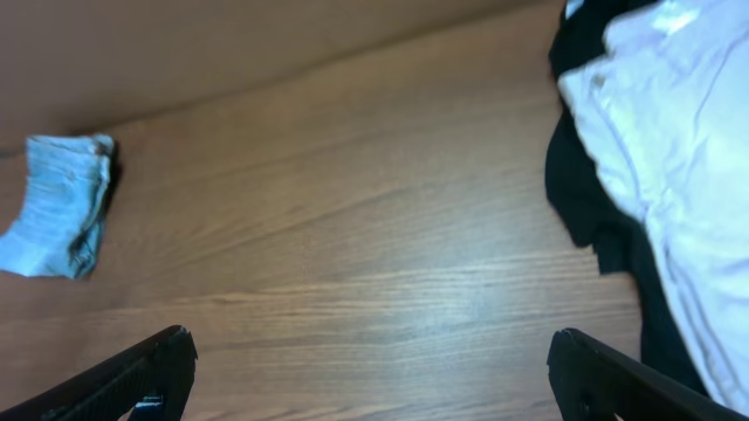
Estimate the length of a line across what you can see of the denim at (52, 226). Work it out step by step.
True span ≈ 25.9 cm
Edges: (46, 275), (64, 138)
Span in pixels = √((64 - 46)² + (275 - 138)²) = 138 px
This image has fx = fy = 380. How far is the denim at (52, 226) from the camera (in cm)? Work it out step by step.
Depth = focal length × true span / span in pixels = 380 × 25.9 / 138 = 71.3 cm
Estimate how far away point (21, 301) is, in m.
0.718
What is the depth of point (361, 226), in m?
0.554
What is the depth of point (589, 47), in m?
0.485
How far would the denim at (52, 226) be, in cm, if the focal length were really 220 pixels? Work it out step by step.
Depth = focal length × true span / span in pixels = 220 × 25.9 / 138 = 41.3 cm
